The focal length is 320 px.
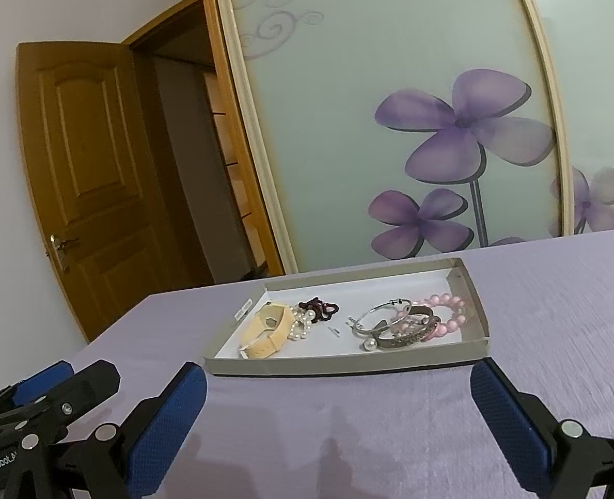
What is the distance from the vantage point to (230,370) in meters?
0.318

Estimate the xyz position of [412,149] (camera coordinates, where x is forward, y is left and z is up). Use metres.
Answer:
(0.741, -0.258, 0.254)

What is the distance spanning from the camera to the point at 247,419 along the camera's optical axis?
0.255 metres

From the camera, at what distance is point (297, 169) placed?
840mm

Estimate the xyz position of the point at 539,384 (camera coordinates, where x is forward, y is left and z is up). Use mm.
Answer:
(186, -184, -106)

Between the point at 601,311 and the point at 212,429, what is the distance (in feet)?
1.357

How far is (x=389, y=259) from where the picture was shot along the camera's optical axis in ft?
2.820

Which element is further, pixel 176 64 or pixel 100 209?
pixel 176 64

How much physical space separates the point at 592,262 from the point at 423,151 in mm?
511

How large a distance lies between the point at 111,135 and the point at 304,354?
1.645 metres

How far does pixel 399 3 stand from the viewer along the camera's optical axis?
1.988ft

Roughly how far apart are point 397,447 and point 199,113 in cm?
268.0

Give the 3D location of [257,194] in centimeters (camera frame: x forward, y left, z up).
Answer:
(87.2, 13.7, 15.3)

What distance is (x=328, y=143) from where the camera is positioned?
0.794 m

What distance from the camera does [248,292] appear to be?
546mm

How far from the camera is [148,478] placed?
60 mm

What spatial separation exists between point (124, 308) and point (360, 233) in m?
1.199

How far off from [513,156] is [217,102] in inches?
105.36

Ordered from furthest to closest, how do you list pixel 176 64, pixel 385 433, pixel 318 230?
1. pixel 176 64
2. pixel 318 230
3. pixel 385 433

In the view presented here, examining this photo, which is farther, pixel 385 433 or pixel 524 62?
pixel 524 62

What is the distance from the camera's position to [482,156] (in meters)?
0.692

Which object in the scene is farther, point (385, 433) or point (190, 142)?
point (190, 142)

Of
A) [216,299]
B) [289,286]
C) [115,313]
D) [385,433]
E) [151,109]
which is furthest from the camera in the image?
[151,109]
